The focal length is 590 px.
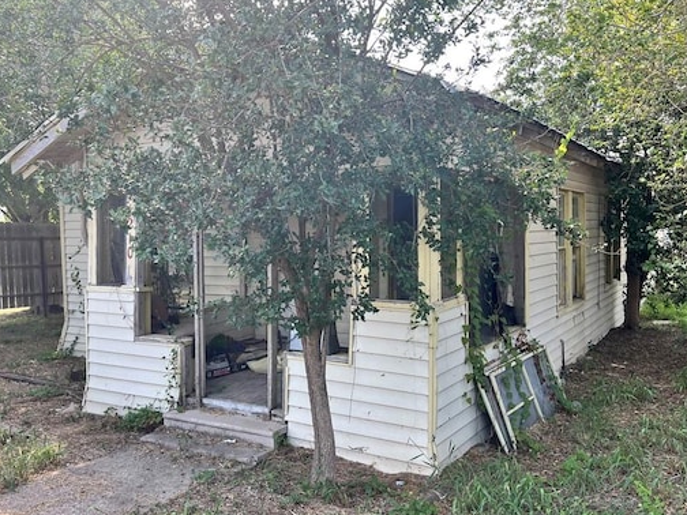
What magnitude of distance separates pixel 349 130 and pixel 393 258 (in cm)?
92

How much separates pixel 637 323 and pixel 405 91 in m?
8.84

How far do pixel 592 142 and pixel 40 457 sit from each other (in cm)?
822

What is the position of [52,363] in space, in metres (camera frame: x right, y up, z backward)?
(-4.08, -1.48, -8.25)

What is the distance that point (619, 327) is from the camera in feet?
35.1

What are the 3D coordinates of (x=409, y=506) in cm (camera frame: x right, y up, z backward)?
(41, -154, -362)

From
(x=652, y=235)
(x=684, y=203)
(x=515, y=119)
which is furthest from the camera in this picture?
(x=652, y=235)

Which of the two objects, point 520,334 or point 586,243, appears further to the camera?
point 586,243

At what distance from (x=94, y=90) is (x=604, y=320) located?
8.80m

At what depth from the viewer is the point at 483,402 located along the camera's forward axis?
4.93 meters

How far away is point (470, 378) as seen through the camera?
490cm

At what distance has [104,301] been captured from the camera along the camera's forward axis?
593 centimetres

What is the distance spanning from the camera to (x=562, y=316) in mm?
7432

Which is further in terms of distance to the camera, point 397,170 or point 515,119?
point 515,119

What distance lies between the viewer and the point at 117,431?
5449 millimetres

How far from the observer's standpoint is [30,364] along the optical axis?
8145 millimetres

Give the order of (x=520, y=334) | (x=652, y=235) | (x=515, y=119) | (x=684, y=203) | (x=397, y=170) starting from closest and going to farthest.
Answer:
1. (x=397, y=170)
2. (x=515, y=119)
3. (x=520, y=334)
4. (x=684, y=203)
5. (x=652, y=235)

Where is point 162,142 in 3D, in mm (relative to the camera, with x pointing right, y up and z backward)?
(-1127, 717, -3710)

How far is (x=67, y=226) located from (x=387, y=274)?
6.89 metres

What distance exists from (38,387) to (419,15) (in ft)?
19.6

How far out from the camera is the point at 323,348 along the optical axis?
435cm

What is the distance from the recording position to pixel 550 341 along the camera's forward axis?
6920 millimetres
